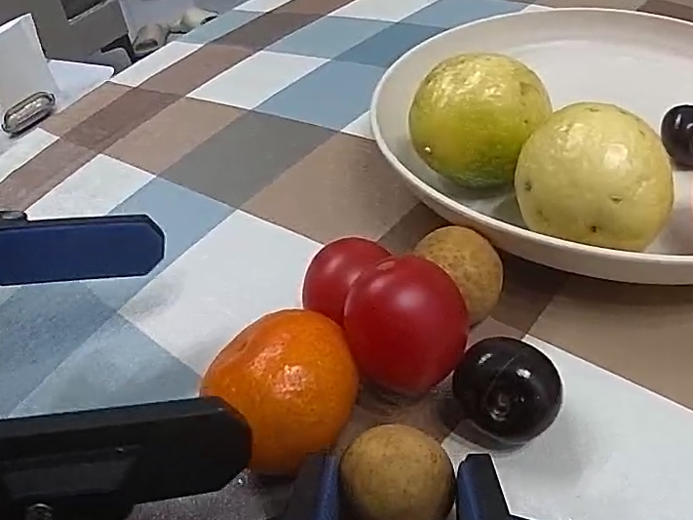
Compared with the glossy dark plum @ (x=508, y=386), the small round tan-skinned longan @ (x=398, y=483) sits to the left in the photo.
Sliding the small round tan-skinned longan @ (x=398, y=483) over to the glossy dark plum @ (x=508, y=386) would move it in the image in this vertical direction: up.
